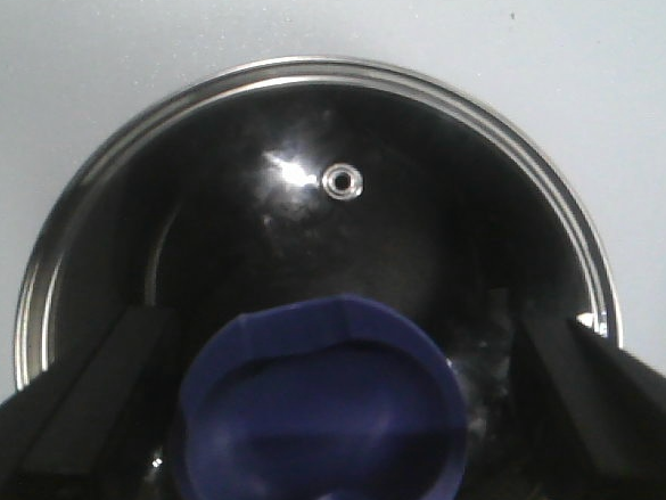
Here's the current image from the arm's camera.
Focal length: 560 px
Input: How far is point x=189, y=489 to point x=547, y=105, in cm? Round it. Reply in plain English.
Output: Roughly 21 cm.
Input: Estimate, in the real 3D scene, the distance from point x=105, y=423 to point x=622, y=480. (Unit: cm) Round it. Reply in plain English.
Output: Best guess: 7 cm.
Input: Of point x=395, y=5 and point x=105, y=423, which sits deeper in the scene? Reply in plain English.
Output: The farther one is point x=395, y=5.
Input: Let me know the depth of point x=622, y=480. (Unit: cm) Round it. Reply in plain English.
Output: Looks like 7 cm.
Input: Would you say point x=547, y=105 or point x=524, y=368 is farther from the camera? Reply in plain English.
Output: Probably point x=547, y=105.
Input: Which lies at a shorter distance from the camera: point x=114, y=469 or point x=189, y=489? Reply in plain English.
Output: Point x=114, y=469 is closest.
